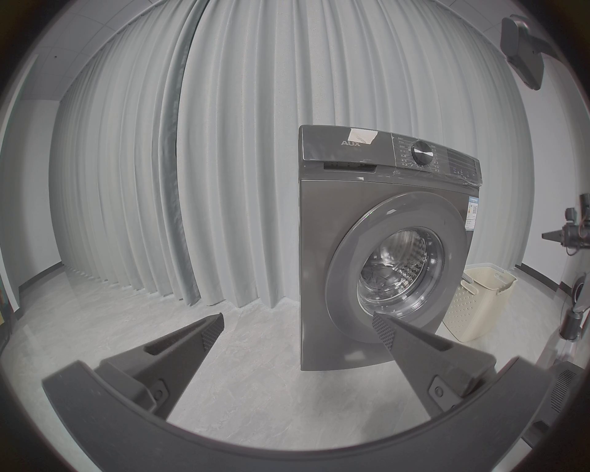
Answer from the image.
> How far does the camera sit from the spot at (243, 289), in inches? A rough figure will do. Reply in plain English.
From the viewpoint of this photo, the spot at (243, 289) is 36 inches away.
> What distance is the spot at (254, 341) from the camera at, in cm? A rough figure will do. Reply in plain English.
Along the camera's viewing axis, the spot at (254, 341) is 69 centimeters out.
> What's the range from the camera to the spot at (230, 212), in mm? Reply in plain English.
The spot at (230, 212) has a depth from the camera of 778 millimeters.
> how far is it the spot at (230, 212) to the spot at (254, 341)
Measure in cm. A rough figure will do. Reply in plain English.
The direct distance between the spot at (230, 212) and the spot at (254, 341) works out to 66 centimeters.
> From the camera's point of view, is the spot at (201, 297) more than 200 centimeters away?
nope
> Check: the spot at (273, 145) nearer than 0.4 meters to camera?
nope
